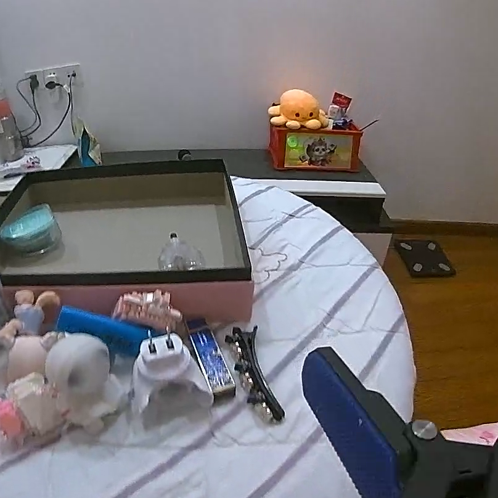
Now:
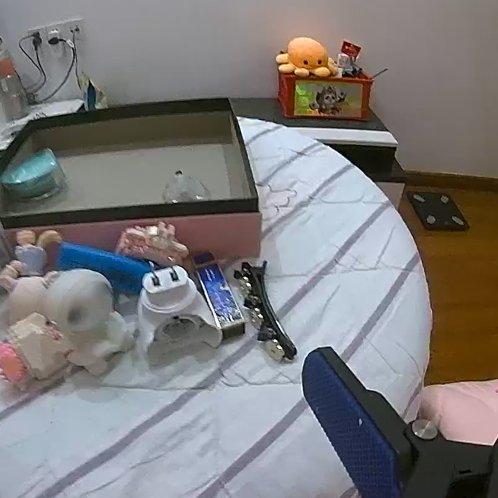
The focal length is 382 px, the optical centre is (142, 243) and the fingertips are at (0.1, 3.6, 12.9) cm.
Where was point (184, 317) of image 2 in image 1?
[178, 382]
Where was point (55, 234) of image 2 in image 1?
[53, 295]
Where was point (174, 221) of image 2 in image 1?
[169, 288]
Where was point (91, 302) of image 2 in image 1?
[89, 367]
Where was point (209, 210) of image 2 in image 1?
[203, 278]
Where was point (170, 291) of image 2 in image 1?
[165, 359]
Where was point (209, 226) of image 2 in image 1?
[203, 293]
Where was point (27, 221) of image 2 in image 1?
[26, 280]
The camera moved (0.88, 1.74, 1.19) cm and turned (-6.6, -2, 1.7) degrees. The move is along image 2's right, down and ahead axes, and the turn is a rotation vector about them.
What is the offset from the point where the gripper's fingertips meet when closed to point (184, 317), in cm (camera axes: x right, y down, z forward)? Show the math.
In image 1: (178, 382)
Lens distortion: too large to triangulate
Depth ≈ 25.1 cm
Right of the camera = (x - centre x) × depth / focal length = (184 - 142) × 25.1 / 382 = 2.8 cm
Down from the camera = (y - centre y) × depth / focal length = (317 - 243) × 25.1 / 382 = 4.9 cm
Offset = (right, down, depth) - fingertips = (2.8, 4.9, 25.1) - (0.1, 3.6, 12.9) = (2.7, 1.3, 12.2) cm
Between the fingers? no
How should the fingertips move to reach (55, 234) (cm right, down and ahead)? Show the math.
In image 1: (53, 295)
Lens distortion: too large to triangulate
Depth ≈ 31.5 cm
Right of the camera = (x - centre x) × depth / focal length = (55 - 142) × 31.5 / 382 = -7.2 cm
Down from the camera = (y - centre y) × depth / focal length = (234 - 243) × 31.5 / 382 = -0.7 cm
Offset = (right, down, depth) - fingertips = (-7.2, -0.7, 31.5) - (0.1, 3.6, 12.9) = (-7.3, -4.3, 18.6) cm
Between the fingers? no
